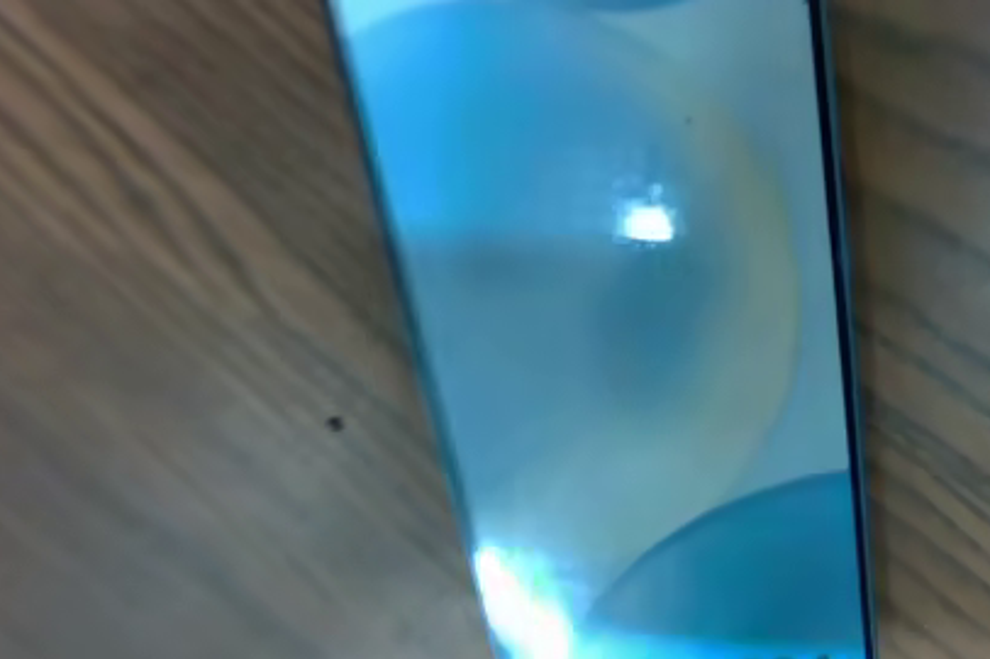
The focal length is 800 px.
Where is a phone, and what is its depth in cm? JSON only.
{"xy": [598, 133], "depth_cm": 12.0}
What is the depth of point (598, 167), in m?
0.12
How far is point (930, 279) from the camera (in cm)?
13.3
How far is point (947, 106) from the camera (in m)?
0.12
